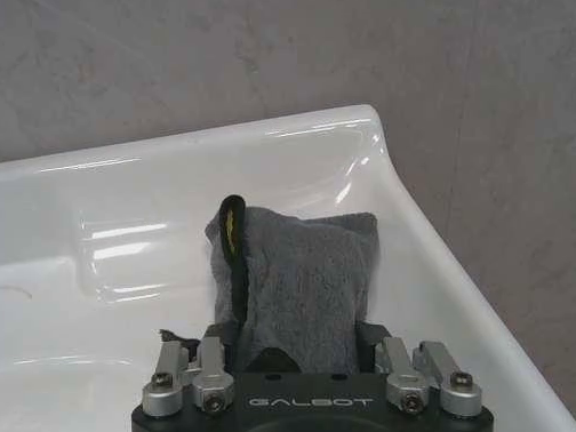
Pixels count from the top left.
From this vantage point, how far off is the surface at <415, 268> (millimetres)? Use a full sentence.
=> The distance between the lens and the surface at <415, 268> is 233 mm.
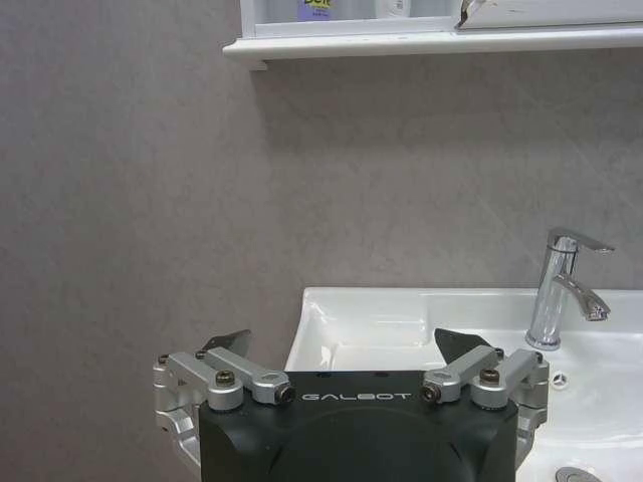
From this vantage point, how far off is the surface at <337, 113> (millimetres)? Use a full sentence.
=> The distance between the lens and the surface at <337, 113> is 617 mm.
